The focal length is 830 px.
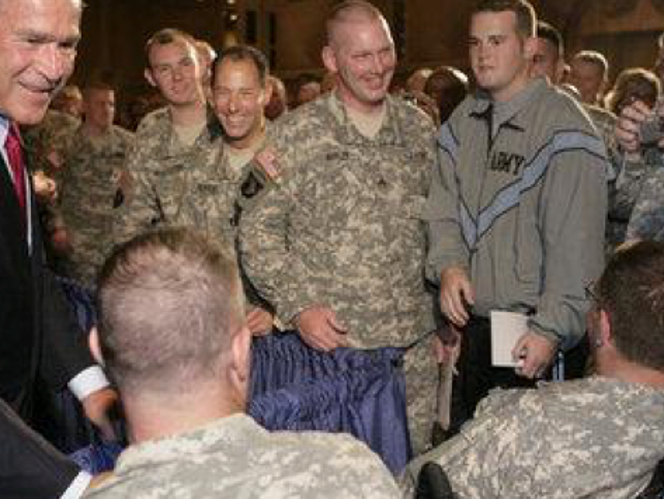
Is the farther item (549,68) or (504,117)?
(549,68)

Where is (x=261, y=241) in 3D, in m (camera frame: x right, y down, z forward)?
(-0.25, -0.03, 2.90)

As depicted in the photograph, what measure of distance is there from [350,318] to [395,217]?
1.26 feet

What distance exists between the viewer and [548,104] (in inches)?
102

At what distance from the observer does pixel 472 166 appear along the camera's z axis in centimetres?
273

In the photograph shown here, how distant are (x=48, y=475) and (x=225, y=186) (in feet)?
7.61

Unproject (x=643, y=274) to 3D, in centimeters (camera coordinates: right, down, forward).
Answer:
(61, 5, 168)

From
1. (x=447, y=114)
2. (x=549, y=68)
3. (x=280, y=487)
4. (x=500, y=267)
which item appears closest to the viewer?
(x=280, y=487)

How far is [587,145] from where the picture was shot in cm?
247

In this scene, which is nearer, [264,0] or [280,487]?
[280,487]

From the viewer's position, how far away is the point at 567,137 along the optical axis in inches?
98.1

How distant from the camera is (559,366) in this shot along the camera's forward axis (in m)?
2.57

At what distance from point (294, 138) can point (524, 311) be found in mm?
984

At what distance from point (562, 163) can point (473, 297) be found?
492mm

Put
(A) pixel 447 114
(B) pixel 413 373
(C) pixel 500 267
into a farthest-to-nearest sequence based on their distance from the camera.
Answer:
(A) pixel 447 114 → (B) pixel 413 373 → (C) pixel 500 267

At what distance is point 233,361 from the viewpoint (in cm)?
107

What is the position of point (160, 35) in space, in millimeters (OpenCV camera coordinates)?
(-839, -1045, 3979)

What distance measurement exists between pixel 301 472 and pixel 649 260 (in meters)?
1.01

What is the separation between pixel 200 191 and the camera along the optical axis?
11.7 feet

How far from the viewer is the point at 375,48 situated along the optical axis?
2.83 metres

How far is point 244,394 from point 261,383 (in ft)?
4.51

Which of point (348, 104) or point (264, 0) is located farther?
point (264, 0)

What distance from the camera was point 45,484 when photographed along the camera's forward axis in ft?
4.16
